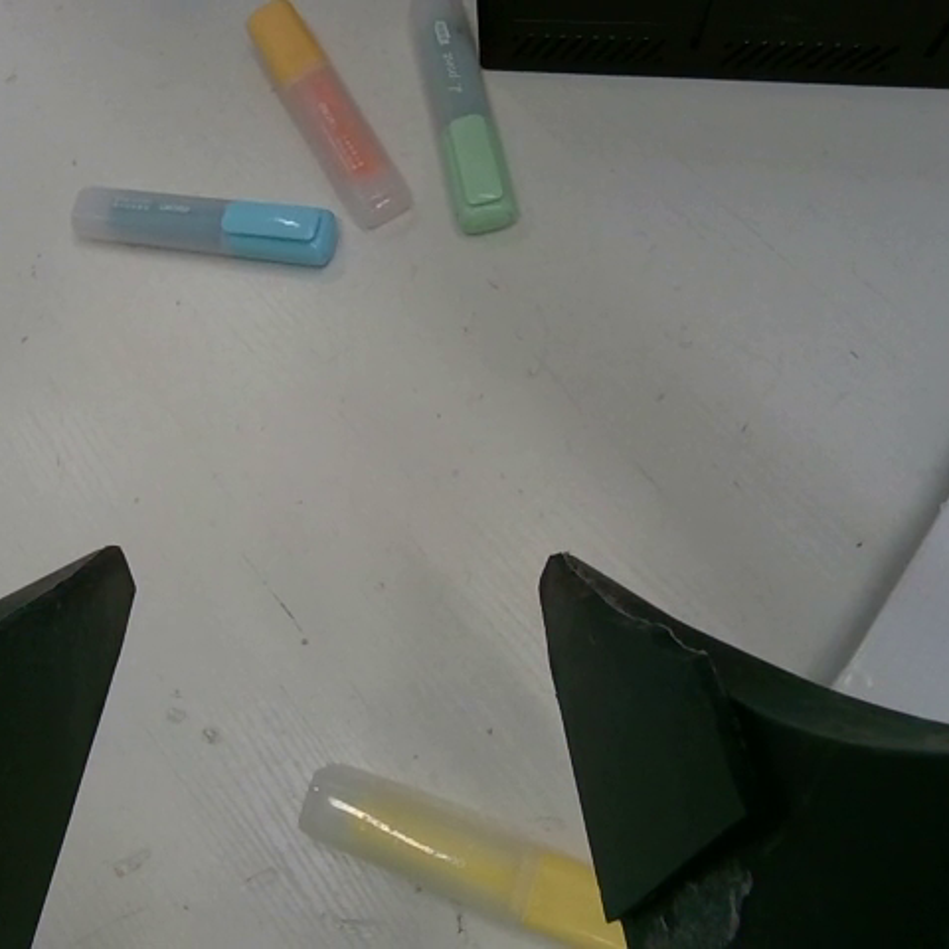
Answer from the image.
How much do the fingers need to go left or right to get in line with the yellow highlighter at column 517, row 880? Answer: Approximately 53 millimetres right.
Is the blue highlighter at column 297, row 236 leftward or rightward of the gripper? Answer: That's left.
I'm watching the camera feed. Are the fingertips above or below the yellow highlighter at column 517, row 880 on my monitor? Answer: In the photo, the fingertips are above the yellow highlighter at column 517, row 880.
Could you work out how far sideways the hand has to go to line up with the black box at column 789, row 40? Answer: Should be 164 millimetres right.
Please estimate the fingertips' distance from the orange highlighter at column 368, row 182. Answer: roughly 217 millimetres
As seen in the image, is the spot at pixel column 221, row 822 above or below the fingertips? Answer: The spot at pixel column 221, row 822 appears below the fingertips in the image.
